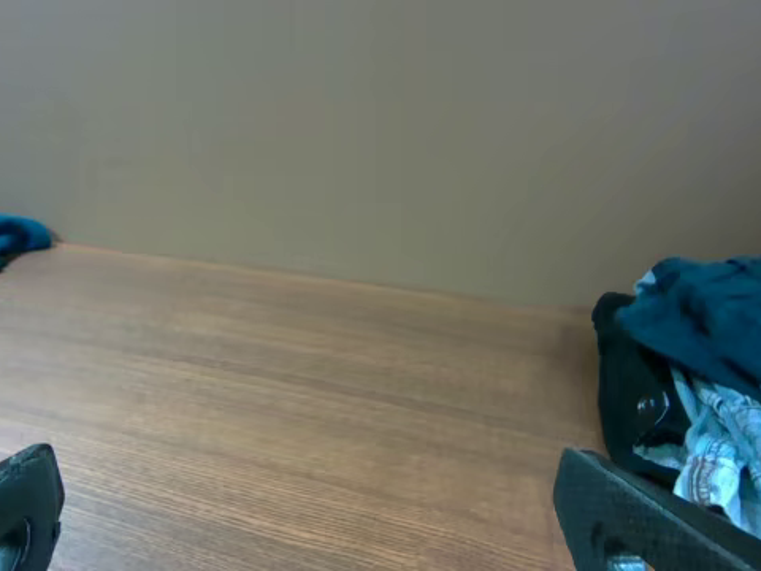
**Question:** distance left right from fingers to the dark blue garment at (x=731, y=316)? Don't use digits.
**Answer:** twenty-seven centimetres right

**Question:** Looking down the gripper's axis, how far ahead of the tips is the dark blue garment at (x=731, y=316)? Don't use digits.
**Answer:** twenty-three centimetres

